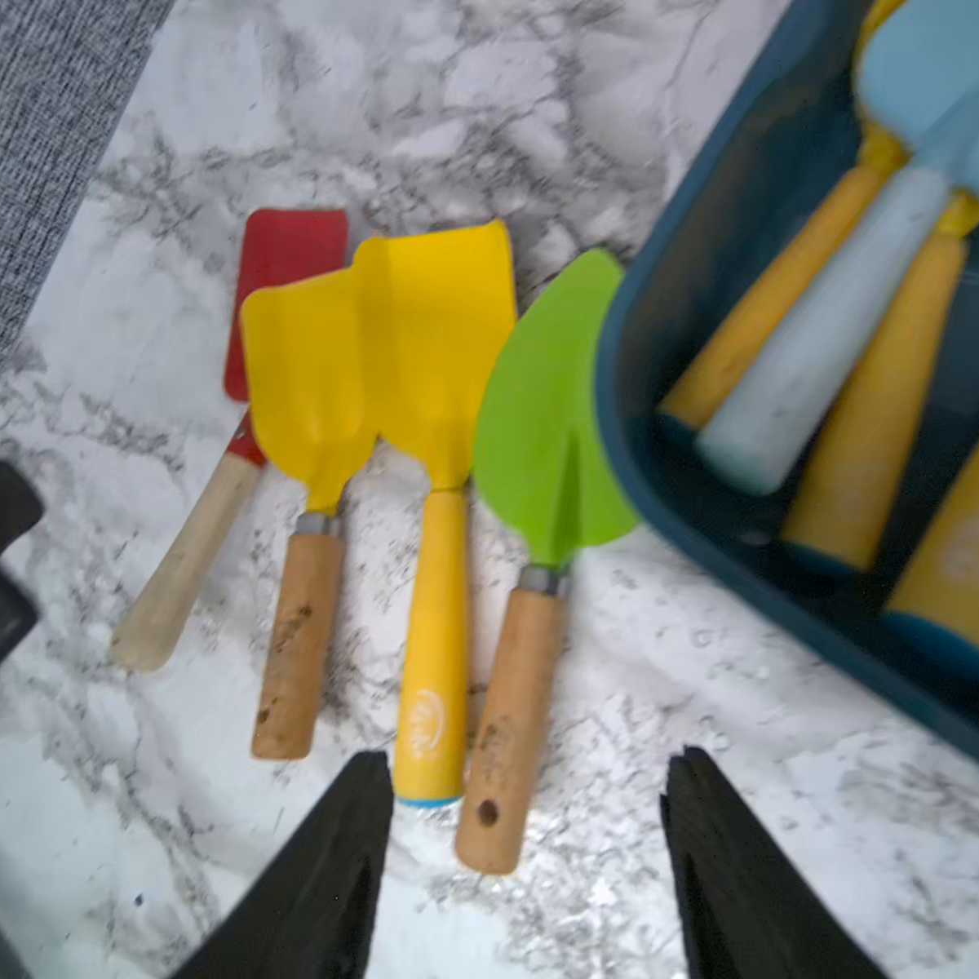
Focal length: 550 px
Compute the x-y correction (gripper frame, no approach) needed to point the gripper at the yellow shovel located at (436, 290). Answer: 3.9 cm to the left, then 5.0 cm up
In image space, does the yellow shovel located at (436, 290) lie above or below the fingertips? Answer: above
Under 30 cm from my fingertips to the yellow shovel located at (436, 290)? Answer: yes
